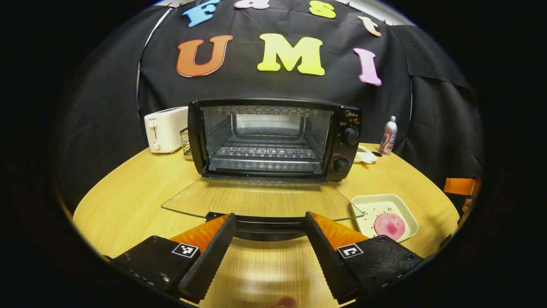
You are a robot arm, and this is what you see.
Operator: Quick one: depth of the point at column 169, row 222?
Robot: Roughly 6.7 in from the viewpoint.
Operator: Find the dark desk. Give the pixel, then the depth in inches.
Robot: I don't see the dark desk anywhere in the frame.
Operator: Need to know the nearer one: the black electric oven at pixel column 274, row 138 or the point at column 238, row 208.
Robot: The closer one is the point at column 238, row 208.
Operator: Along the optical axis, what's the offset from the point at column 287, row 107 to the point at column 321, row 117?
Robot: The gap is 2.1 in.
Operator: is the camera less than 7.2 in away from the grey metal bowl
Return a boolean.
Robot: I can't spot any grey metal bowl.
